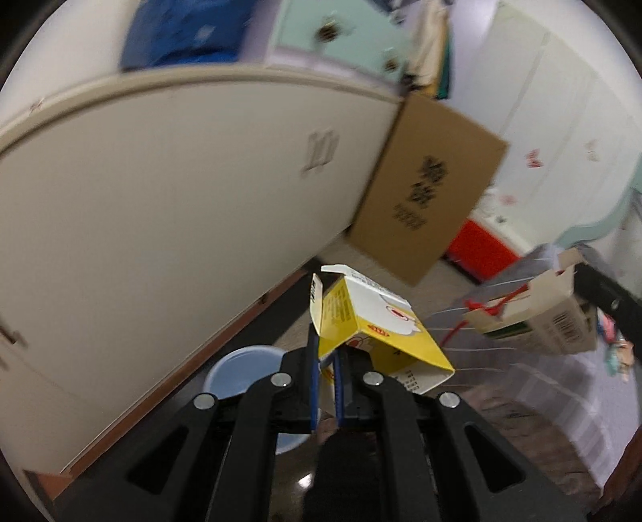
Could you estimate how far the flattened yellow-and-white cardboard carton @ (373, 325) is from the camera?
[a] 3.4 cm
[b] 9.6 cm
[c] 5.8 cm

[b]

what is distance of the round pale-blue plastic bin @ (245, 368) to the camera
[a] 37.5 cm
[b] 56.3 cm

[b]

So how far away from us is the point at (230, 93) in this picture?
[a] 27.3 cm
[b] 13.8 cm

[a]

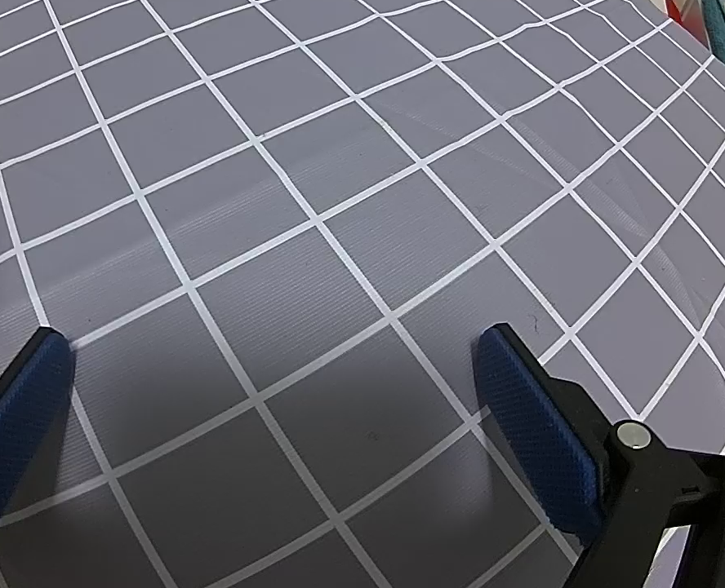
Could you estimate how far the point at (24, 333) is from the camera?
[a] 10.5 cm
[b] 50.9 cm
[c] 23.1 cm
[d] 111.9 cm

[a]

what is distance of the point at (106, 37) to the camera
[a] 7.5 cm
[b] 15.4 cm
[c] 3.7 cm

[b]

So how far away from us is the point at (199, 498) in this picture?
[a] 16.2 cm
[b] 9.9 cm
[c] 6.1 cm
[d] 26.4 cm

[b]

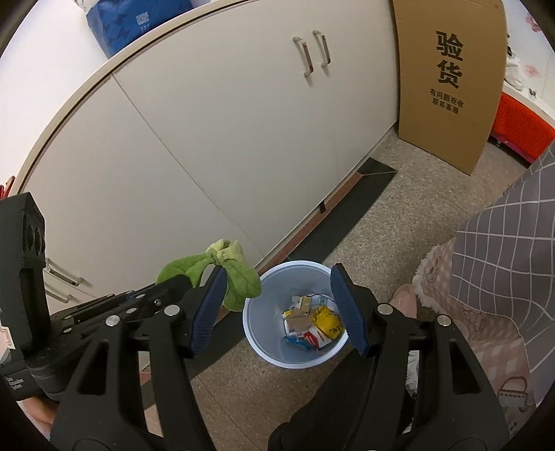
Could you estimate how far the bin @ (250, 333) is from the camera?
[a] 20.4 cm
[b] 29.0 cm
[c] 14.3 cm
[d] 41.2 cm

[d]

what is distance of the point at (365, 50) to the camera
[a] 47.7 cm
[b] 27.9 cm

[a]

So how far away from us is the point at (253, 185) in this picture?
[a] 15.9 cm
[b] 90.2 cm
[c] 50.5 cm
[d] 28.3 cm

[c]

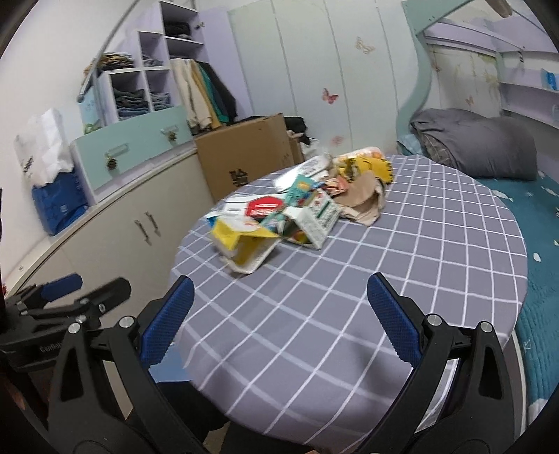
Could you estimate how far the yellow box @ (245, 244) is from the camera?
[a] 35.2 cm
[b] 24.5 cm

[b]

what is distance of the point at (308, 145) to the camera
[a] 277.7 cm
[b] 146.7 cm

[b]

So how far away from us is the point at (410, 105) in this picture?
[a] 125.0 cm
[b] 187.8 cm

[a]

